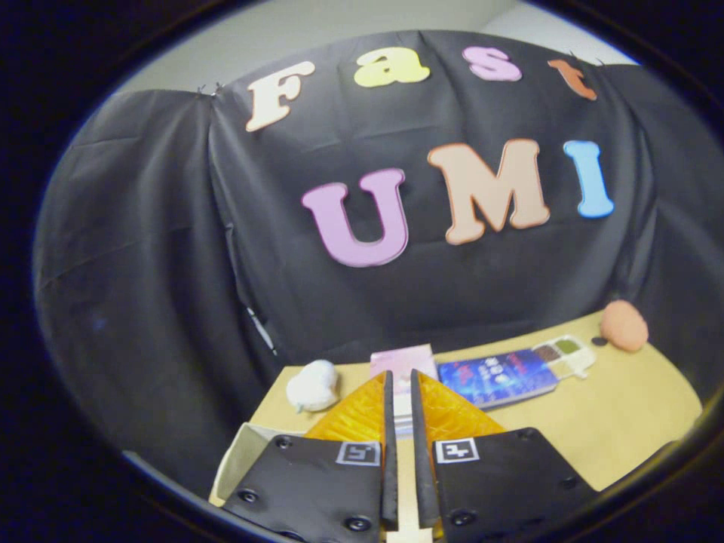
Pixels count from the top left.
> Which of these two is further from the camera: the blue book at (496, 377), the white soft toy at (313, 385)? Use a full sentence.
Given the blue book at (496, 377) and the white soft toy at (313, 385), the farther one from the lens is the white soft toy.
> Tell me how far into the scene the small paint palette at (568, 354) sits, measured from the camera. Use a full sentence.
The estimated depth of the small paint palette at (568, 354) from the camera is 44.5 cm.
